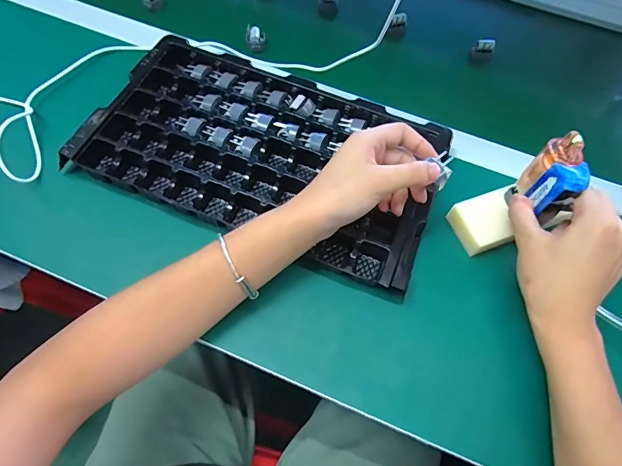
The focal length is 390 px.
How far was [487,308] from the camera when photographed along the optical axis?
1.221 feet

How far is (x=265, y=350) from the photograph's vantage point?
0.351 m

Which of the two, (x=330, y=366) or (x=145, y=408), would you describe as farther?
(x=145, y=408)

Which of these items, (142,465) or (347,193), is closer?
(347,193)

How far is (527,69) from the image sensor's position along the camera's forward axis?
1.959 feet

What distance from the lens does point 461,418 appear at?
0.340m

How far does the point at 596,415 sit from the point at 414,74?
0.497 m

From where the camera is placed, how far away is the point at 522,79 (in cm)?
60.4

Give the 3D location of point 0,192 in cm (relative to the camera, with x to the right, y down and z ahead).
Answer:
(-30.6, -4.0, 38.7)

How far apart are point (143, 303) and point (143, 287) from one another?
0.056ft

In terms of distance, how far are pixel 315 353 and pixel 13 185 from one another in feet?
1.119

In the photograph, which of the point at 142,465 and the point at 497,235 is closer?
the point at 497,235

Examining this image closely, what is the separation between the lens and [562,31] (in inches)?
22.42

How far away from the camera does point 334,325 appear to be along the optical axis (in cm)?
36.2

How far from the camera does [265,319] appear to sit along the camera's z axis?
14.28 inches

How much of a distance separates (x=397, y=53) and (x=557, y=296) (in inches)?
16.74

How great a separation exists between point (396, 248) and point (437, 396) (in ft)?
0.441

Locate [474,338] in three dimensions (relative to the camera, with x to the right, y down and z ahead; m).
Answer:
(0.152, 0.098, 0.364)

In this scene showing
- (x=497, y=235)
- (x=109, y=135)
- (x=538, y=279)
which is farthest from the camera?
(x=109, y=135)

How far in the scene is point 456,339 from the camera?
1.194 feet

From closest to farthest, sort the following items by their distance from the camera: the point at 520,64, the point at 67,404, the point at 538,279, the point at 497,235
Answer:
the point at 67,404 → the point at 538,279 → the point at 497,235 → the point at 520,64

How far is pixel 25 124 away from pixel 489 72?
23.88 inches

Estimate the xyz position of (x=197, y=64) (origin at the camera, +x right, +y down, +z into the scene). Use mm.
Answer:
(-132, -196, 458)
